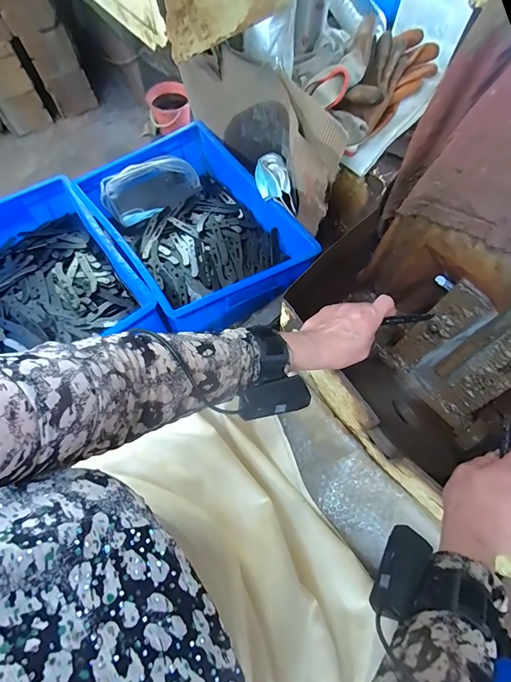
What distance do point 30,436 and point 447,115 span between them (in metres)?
0.579

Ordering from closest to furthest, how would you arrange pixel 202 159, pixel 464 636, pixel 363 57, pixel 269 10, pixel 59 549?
pixel 59 549, pixel 464 636, pixel 269 10, pixel 363 57, pixel 202 159

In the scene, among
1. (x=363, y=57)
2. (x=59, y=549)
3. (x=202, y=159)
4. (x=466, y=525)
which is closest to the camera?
(x=59, y=549)

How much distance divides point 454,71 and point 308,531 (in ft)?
2.069

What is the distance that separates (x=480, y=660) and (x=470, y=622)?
0.023 m

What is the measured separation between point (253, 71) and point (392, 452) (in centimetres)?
61.0

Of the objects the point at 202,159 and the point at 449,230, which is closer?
the point at 449,230

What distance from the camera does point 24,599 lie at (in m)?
0.159

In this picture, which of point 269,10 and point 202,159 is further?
point 202,159

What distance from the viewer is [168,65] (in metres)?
1.774

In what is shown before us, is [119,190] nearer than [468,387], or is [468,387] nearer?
[468,387]

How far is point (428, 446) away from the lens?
1.982ft

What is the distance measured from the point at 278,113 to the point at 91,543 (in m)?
0.641

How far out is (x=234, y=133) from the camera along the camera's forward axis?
69.0 cm

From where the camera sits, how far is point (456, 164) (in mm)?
429

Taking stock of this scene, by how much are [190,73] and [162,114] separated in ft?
4.722

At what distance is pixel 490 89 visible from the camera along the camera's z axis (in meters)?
0.397

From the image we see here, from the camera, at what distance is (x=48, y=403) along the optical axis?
21.4 centimetres

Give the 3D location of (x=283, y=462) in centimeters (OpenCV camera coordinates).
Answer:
(4.7, 20.3, 59.1)

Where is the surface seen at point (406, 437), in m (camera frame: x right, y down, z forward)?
(0.268, 0.170, 0.626)

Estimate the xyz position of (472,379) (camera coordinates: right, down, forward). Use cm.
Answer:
(32.8, 5.8, 53.5)

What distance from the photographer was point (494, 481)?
354 mm

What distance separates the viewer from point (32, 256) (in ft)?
2.338
